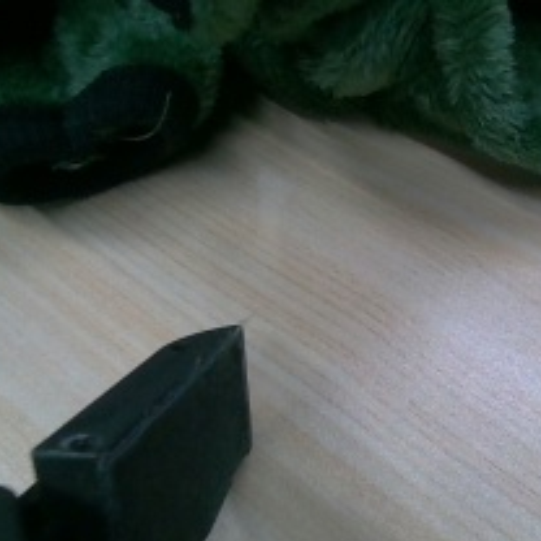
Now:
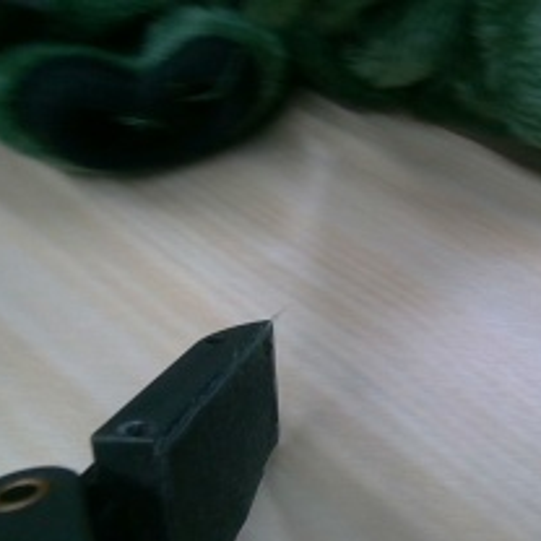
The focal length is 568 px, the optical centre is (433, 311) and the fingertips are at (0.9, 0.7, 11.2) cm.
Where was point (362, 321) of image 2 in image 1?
[317, 331]
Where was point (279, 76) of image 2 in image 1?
[220, 96]
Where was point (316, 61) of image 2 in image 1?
[269, 71]
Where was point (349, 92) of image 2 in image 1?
[305, 101]
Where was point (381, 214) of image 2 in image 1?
[338, 222]
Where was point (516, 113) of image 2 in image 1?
[479, 128]
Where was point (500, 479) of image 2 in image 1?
[464, 497]
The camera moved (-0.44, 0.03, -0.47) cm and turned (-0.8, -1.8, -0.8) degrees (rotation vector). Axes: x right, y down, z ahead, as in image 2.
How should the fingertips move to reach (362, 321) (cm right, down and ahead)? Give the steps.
Same point in image 1: (317, 331)
Lens distortion: small
Without the rotation = (317, 331) rotated by (0.8, 1.8, 0.8) degrees = (335, 321)
Parallax in x = 335 - 362 = -27 px
Pixels from centre = 335 - 433 = -98 px
Depth = (focal length * move right - pixels from centre * move ahead) / parallax = (568 * (-0.44) - (-98) * (-0.47)) / (-27) = (-249.92 - 46.06) / (-27) = -295.98 / (-27) = 11.0 cm
Right of the camera = (x - centre x) * depth / focal length = (362 - 433) * 11.0 / 568 = -1.4 cm
Down from the camera = (y - centre y) * depth / focal length = (321 - 311) * 11.0 / 568 = 0.2 cm
Offset = (right, down, depth) - fingertips = (-1.4, 0.2, 11.0) - (0.9, 0.7, 11.2) = (-2.3, -0.5, -0.2) cm
Between the fingers? maybe
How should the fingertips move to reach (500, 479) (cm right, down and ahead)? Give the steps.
Same point in image 1: (464, 497)
Lens distortion: small
Without the rotation = (464, 497) rotated by (0.8, 1.8, 0.8) degrees = (479, 489)
Parallax in x = 479 - 500 = -21 px
Pixels from centre = 479 - 433 = 46 px
Depth = (focal length * move right - pixels from centre * move ahead) / parallax = (568 * (-0.44) - 46 * (-0.47)) / (-21) = (-249.92 - (-21.62)) / (-21) = -228.3 / (-21) = 10.9 cm
Right of the camera = (x - centre x) * depth / focal length = (500 - 433) * 10.9 / 568 = 1.3 cm
Down from the camera = (y - centre y) * depth / focal length = (479 - 311) * 10.9 / 568 = 3.2 cm
Offset = (right, down, depth) - fingertips = (1.3, 3.2, 10.9) - (0.9, 0.7, 11.2) = (0.4, 2.5, -0.3) cm
Between the fingers? no
